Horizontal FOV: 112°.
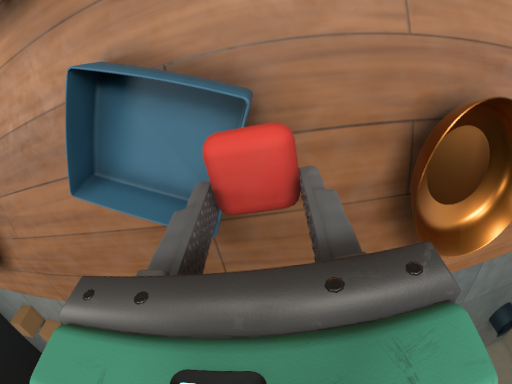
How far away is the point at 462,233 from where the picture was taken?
352 mm

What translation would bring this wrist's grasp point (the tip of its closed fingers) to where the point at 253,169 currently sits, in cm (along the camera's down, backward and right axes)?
(-0.9, 2.1, -0.2)

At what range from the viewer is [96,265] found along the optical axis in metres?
0.47

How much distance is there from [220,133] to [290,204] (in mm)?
54

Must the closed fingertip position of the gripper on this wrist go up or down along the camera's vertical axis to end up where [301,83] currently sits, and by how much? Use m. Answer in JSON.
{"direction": "up", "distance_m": 0.130}

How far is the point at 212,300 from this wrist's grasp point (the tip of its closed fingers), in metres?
0.10

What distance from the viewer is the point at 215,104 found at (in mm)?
309

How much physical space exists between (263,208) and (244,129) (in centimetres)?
4.4

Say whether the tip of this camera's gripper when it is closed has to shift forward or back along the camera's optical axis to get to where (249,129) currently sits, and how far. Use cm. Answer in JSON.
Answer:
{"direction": "back", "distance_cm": 2.3}

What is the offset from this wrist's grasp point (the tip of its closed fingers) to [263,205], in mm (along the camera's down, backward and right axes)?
(9, 10, 3)

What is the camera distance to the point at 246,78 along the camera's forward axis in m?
0.30

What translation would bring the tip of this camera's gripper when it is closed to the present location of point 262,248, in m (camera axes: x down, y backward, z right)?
(0.095, -0.272, 0.010)

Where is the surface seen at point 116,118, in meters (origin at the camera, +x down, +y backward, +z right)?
(-0.102, -0.318, -0.194)

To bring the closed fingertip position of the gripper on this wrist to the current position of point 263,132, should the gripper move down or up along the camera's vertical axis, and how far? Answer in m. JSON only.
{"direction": "up", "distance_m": 0.027}

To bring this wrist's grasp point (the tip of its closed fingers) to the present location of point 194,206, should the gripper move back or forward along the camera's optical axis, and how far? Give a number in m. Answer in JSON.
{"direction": "back", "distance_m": 0.026}

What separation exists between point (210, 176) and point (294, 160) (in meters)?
0.04

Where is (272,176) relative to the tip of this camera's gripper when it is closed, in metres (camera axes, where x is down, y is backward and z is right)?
(-0.006, 0.019, 0.008)

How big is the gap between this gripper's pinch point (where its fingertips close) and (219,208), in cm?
2.7

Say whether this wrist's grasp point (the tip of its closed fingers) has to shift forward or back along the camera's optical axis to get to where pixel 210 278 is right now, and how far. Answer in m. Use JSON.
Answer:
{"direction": "back", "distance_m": 0.087}

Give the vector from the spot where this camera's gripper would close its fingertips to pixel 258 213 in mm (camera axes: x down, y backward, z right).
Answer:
(34, -238, 3)
